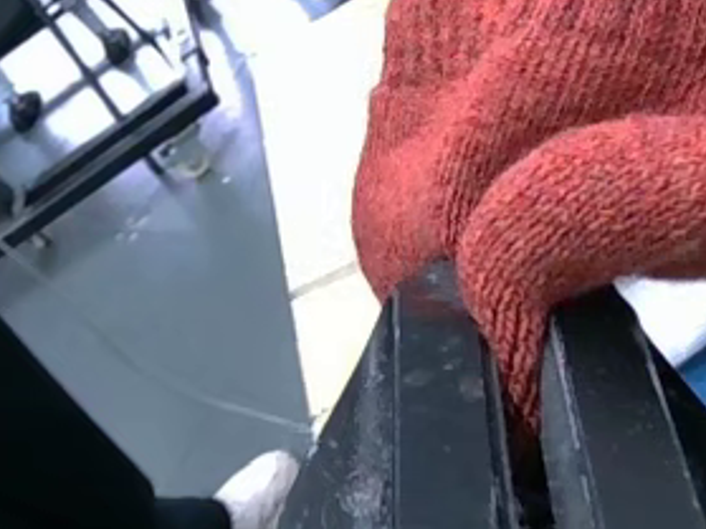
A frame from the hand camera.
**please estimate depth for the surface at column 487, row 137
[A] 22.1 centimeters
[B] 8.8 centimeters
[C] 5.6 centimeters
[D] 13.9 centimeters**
B

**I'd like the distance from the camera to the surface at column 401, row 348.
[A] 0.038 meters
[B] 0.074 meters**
B

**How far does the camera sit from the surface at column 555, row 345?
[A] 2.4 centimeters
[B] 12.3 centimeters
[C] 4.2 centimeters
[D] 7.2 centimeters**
D

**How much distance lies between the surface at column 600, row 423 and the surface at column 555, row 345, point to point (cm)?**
0.7 centimeters

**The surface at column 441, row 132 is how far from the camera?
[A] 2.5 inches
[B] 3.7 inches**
B

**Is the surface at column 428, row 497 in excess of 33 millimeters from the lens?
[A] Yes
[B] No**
A

